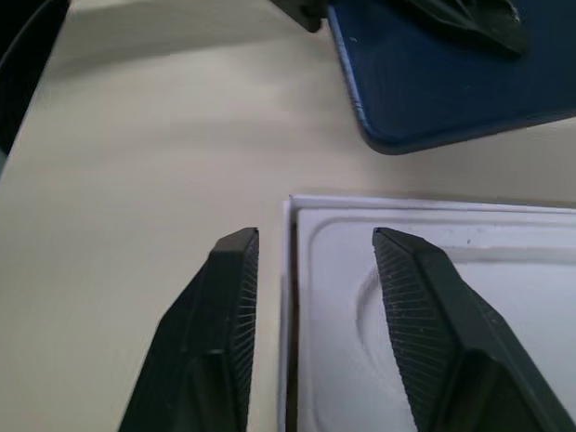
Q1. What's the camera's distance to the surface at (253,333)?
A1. 7.8 centimeters

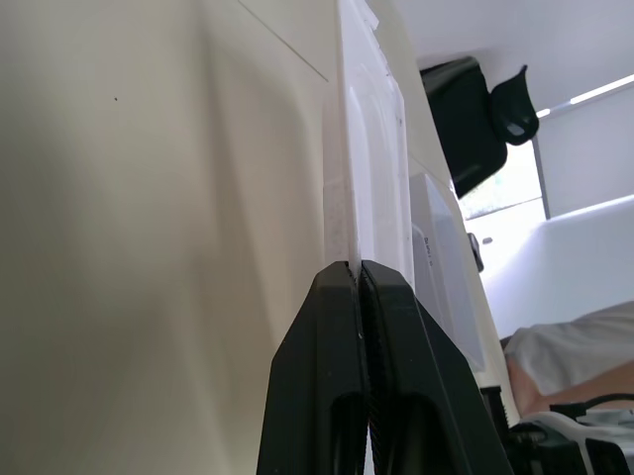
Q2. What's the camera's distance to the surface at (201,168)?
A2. 17.0 centimeters

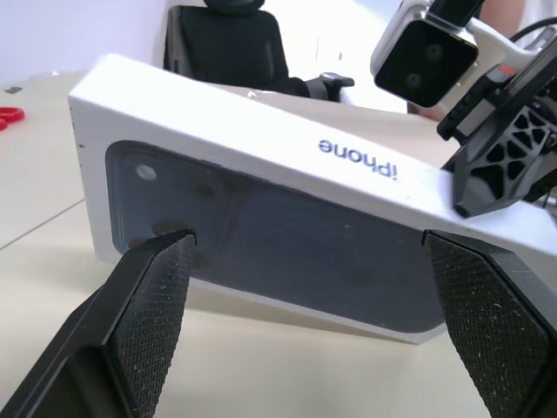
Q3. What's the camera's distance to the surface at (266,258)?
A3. 14.2 centimeters

